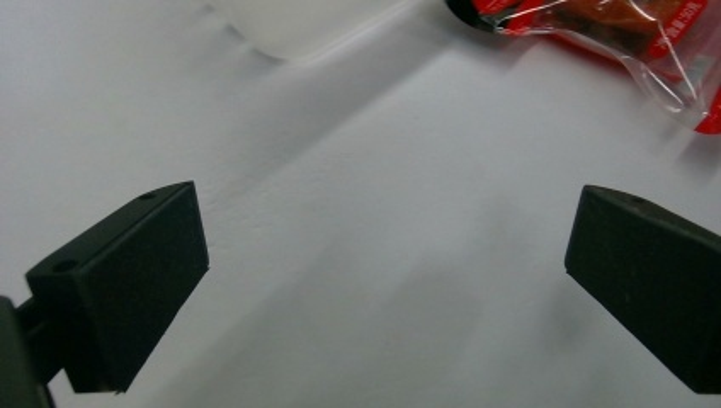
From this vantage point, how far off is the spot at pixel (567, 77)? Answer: 16 centimetres, roughly.
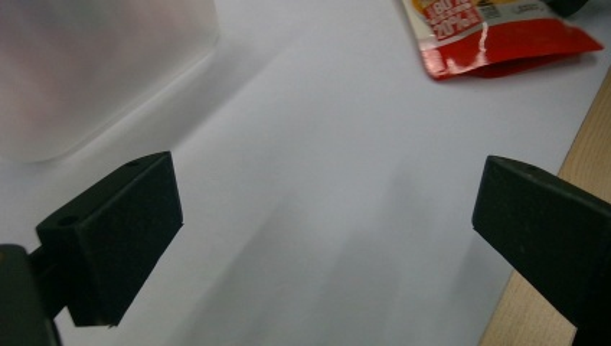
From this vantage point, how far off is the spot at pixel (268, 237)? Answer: 13 centimetres, roughly.
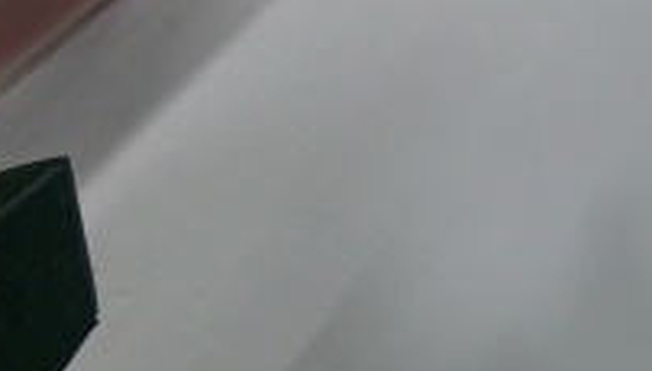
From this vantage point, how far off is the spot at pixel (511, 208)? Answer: 15 centimetres, roughly.
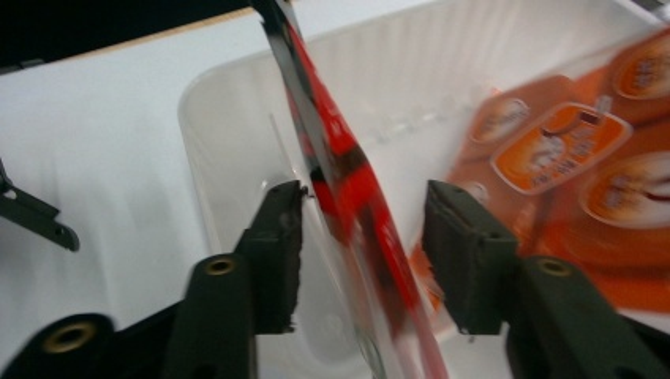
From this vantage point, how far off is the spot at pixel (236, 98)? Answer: 18 centimetres, roughly.
